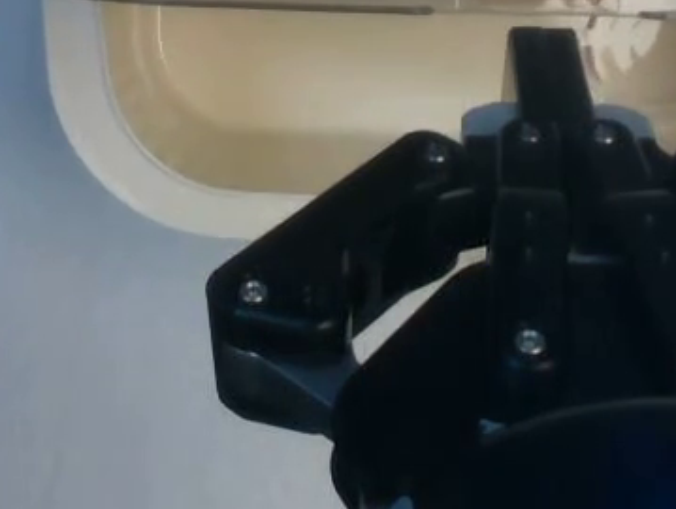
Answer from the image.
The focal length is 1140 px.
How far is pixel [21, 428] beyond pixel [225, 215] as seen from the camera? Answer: About 18.2 cm.
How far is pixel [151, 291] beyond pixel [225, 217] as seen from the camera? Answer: About 16.1 cm.
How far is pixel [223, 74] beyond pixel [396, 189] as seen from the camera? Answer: About 43.2 cm.
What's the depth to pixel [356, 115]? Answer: About 61.2 cm.
